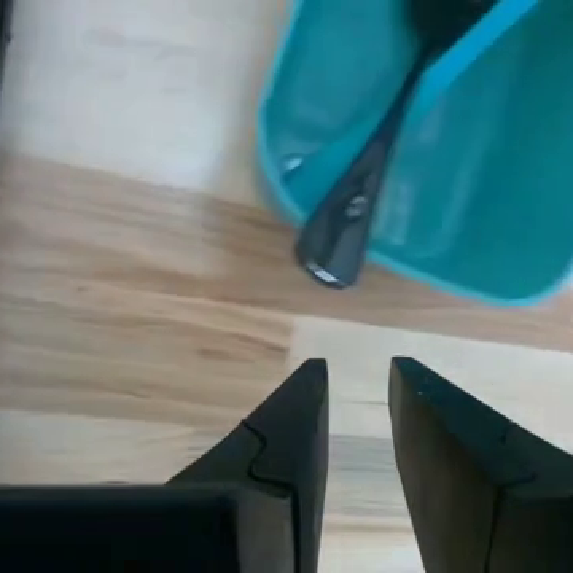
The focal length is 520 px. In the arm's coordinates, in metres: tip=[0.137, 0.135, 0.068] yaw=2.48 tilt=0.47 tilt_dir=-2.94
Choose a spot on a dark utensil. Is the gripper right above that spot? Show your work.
Dark utensil: at (366, 175)
Going straight down, the gripper lands at: (276, 344)
Offset right in the picture ~ 0.010 m
Offset up in the picture ~ 0.049 m
Picture right, in the arm's axes = (cos(yaw), sin(yaw)) = (cos(2.48), sin(2.48)) = (-0.789, 0.614)
Picture up, in the arm's axes = (-sin(yaw), cos(yaw)) = (-0.614, -0.789)
Move = offset right * picture right + offset up * picture up = 0.010 * (-0.789, 0.614) + 0.049 * (-0.614, -0.789) = (-0.038, -0.033) m
Target = tip + move = (0.137, 0.135) + (-0.038, -0.033) = (0.099, 0.102) m
Length of the move = sqrt((-0.038)**2 + (-0.033)**2) = 0.050 m
Lined up (within 0.02 m)? 0.050 >= 0.02, so no
